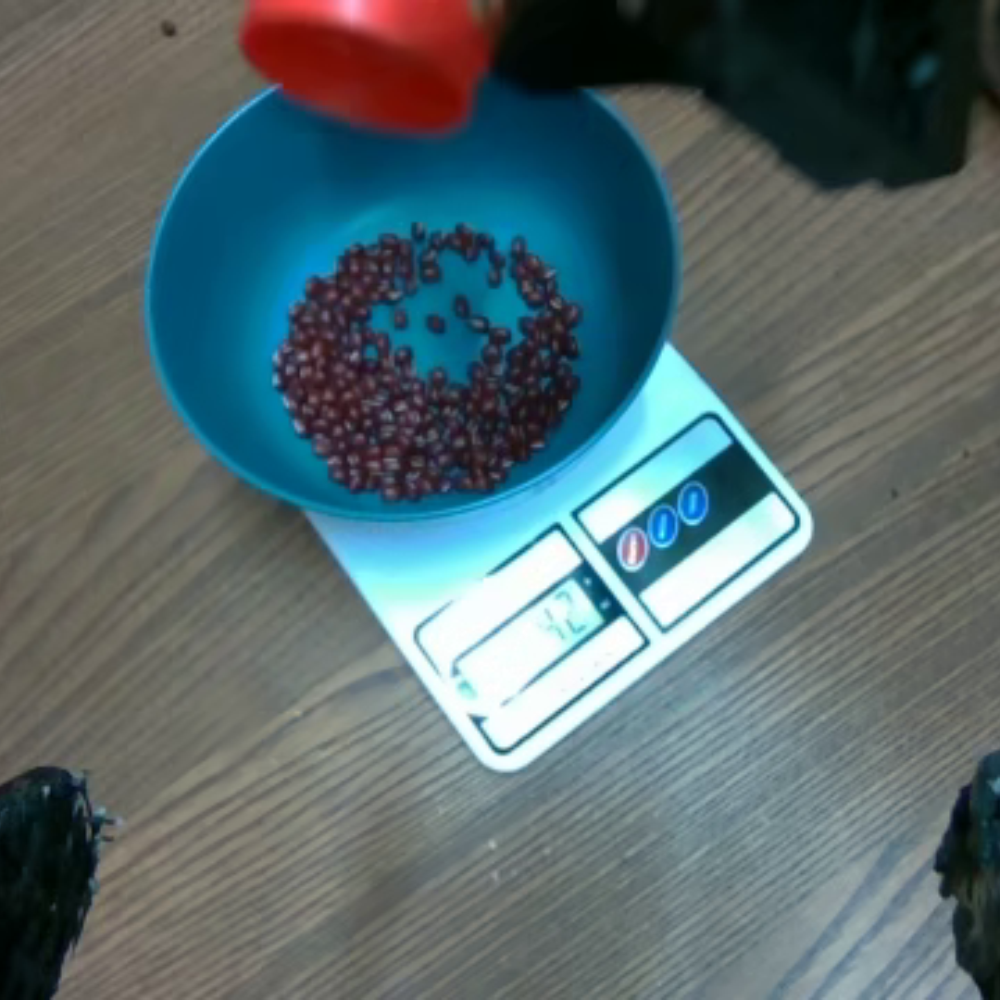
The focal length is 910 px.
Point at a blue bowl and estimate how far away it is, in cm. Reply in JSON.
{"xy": [295, 184], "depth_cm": 32.8}
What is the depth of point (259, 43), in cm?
23.8
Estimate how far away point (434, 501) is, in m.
0.321
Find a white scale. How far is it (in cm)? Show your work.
Pixel: (537, 595)
Endpoints: (403, 650), (735, 417)
Size in the image = sqrt((735 - 403)^2 + (650 - 417)^2) = 406 px
Actual size ≈ 15.2 cm
Depth = focal length * actual size / size in the image = 910 * 15.2 / 406 = 34.1 cm
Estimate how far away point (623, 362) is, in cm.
31.2
